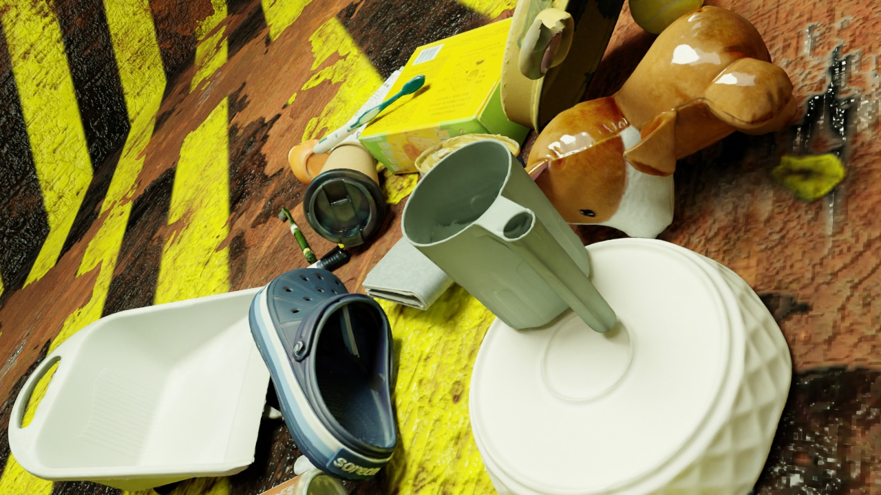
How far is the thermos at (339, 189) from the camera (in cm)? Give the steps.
Edge pixels: (345, 144), (345, 248)
Real size across the line of sight ≈ 12.3 cm
Apparent size = 248 - 144 = 104 px
Focal length ≈ 630 px
Depth = focal length · real size / apparent size = 630 · 12.3 / 104 = 74.5 cm
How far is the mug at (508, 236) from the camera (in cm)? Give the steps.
Edge pixels: (455, 150), (603, 332)
Real size across the line of sight ≈ 14.7 cm
Apparent size = √((603 - 455)² + (332 - 150)²) = 235 px
Depth = focal length · real size / apparent size = 630 · 14.7 / 235 = 39.4 cm
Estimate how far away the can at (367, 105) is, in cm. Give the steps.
Edge pixels: (400, 66), (355, 143)
Real size across the line of sight ≈ 11.8 cm
Apparent size = √((400 - 355)² + (143 - 66)²) = 89 px
Depth = focal length · real size / apparent size = 630 · 11.8 / 89 = 83.5 cm
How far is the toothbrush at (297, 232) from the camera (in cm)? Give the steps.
Edge pixels: (280, 208), (315, 262)
Real size across the line of sight ≈ 8.6 cm
Apparent size = √((315 - 280)² + (262 - 208)²) = 64 px
Depth = focal length · real size / apparent size = 630 · 8.6 / 64 = 84.7 cm
